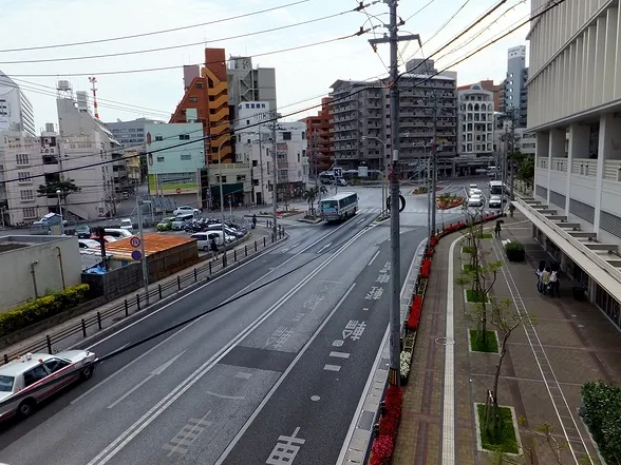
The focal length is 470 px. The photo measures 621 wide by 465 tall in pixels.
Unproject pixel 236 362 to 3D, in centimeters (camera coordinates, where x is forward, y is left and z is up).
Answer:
(1623, 254, -444)

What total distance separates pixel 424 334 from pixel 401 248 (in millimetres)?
17130

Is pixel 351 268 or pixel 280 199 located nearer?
pixel 351 268

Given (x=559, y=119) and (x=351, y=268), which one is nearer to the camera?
(x=559, y=119)

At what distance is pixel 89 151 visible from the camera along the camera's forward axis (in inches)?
2505

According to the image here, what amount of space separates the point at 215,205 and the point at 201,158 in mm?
7018

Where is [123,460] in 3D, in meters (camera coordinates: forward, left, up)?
(11.07, 4.33, -5.28)

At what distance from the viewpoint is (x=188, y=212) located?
184 ft

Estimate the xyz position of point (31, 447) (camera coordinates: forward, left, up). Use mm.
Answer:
(11750, 6834, -5272)

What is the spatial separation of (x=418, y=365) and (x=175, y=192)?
187 feet

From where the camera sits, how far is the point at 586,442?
10.9 meters

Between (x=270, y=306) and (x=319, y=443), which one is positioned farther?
(x=270, y=306)

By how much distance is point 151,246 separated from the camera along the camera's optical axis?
2947 cm

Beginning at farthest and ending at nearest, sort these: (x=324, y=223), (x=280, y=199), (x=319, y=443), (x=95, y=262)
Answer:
1. (x=280, y=199)
2. (x=324, y=223)
3. (x=95, y=262)
4. (x=319, y=443)

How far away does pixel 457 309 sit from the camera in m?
20.6

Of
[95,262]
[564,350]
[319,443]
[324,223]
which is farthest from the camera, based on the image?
[324,223]

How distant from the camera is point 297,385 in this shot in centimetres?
1447

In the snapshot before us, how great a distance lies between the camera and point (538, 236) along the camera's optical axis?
35226 millimetres

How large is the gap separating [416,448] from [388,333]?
7470 mm

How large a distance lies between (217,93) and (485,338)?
223 feet

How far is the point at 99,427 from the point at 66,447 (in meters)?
0.96

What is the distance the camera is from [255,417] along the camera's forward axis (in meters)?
12.7

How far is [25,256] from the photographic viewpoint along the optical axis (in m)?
21.1
